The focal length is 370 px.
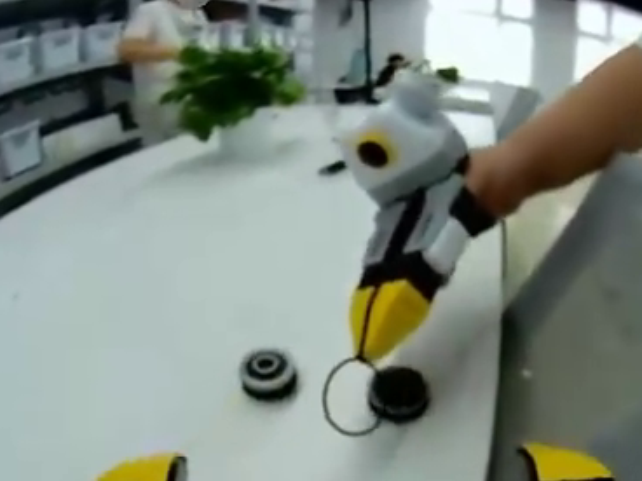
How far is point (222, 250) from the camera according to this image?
18.59 inches

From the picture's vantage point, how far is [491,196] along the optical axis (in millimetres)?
270

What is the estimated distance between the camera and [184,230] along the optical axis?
21.28 inches

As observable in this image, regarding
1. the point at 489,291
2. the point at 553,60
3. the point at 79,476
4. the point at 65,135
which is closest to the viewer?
the point at 79,476

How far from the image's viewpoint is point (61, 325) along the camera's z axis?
34.0 cm

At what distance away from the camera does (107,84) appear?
7.773 ft

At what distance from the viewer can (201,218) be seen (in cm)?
57.9

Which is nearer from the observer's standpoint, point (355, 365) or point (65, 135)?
point (355, 365)

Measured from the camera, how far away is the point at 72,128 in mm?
2021

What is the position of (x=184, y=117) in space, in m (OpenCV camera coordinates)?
(-0.333, -0.304, 0.825)

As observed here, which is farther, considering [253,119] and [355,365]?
[253,119]

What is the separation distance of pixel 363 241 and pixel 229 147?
55.8cm

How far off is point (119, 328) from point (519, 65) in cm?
486.6

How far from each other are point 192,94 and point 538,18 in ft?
15.26

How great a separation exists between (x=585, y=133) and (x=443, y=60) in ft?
15.22

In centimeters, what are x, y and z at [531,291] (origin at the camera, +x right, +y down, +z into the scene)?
(20.4, 4.6, 31.6)

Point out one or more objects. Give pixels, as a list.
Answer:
- ring (327, 399)

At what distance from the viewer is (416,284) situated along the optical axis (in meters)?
0.21
